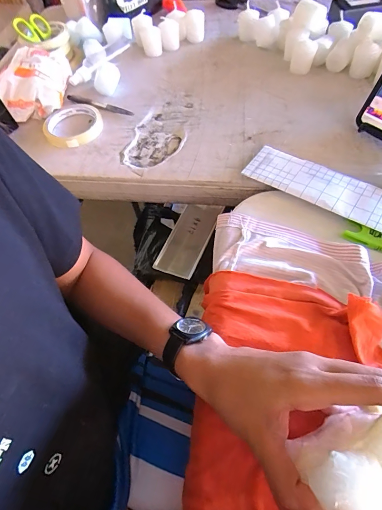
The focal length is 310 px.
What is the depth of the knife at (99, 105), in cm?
51.5
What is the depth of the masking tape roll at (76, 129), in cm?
49.1
